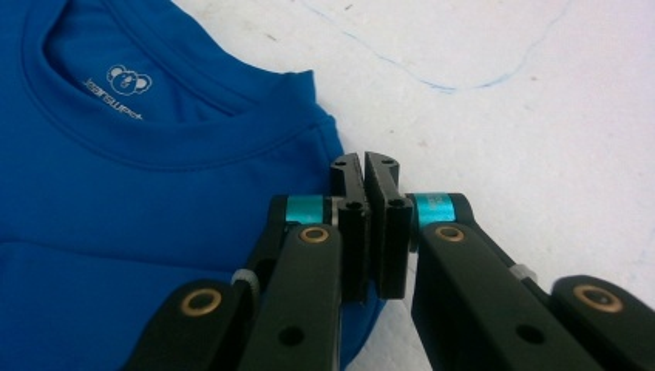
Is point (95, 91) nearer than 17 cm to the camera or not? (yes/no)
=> yes
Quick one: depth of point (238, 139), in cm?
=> around 9.9 cm
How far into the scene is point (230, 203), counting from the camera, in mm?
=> around 94 mm
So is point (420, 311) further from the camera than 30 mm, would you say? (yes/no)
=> yes
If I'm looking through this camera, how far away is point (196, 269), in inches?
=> around 3.6 in
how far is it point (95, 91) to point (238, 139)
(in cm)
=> around 6.4 cm
